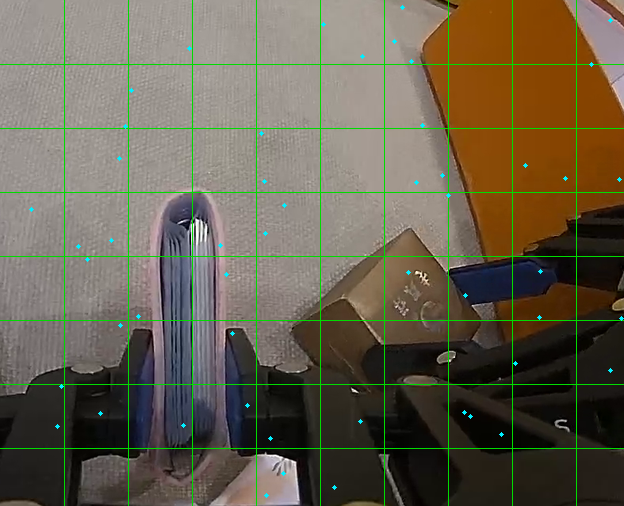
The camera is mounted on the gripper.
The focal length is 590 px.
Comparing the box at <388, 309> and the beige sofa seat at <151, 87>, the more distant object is the beige sofa seat.
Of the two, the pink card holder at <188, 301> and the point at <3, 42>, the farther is the point at <3, 42>.
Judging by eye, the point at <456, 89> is 15 inches from the camera.
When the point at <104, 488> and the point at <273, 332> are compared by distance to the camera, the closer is the point at <104, 488>.
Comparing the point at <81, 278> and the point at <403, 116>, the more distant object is the point at <403, 116>.
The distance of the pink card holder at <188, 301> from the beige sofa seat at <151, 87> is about 8 inches.
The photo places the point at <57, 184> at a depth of 10 inches.
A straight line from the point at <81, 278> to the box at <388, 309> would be 5 inches long.
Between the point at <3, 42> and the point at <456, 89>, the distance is 11 inches.
